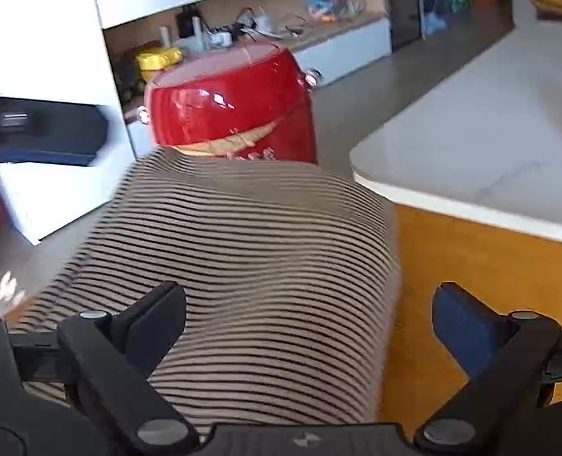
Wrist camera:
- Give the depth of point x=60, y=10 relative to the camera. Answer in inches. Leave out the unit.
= 50.9
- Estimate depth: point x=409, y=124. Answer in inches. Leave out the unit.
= 30.5
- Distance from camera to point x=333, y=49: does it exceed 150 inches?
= Nope
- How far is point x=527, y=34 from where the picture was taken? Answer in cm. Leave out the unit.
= 120.2
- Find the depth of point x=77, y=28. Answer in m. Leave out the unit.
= 1.346
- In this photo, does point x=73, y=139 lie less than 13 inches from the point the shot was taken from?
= Yep
